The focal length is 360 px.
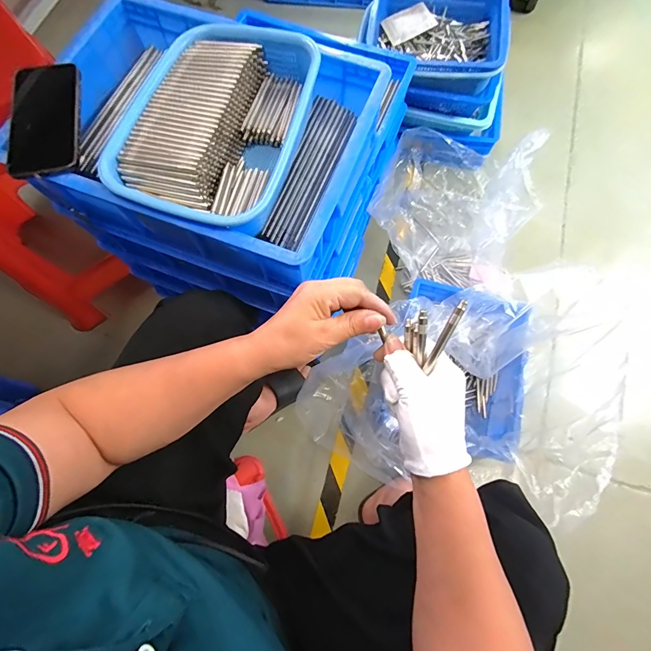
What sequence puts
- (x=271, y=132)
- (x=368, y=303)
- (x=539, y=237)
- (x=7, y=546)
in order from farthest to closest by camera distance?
(x=539, y=237) > (x=271, y=132) > (x=368, y=303) > (x=7, y=546)

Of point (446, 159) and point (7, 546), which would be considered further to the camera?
point (446, 159)

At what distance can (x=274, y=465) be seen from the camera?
2.535 feet

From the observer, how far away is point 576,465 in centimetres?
59.0

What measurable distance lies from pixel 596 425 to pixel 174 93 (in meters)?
0.775

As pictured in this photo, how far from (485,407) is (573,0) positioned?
141.5 centimetres

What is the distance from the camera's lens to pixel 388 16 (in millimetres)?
866

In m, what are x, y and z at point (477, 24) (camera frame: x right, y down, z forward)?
(0.371, -0.735, 0.872)

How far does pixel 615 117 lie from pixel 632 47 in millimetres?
300

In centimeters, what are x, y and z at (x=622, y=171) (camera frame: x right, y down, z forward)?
(85.1, -44.0, 102.3)

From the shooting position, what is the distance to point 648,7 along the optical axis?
3.863 feet

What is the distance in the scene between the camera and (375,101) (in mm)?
440

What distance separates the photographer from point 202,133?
0.428 meters

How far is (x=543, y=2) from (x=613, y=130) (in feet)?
1.751

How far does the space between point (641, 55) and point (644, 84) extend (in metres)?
0.112

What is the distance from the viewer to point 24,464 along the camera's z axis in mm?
246

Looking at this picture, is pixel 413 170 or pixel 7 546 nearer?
pixel 7 546

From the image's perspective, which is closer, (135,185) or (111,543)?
(111,543)

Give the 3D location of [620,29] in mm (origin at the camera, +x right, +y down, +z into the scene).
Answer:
(970, -972, 1172)

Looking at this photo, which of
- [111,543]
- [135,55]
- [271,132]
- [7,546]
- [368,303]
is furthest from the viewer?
[135,55]

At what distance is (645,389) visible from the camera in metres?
0.854

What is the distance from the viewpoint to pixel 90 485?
0.340 meters

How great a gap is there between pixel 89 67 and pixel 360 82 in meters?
0.375
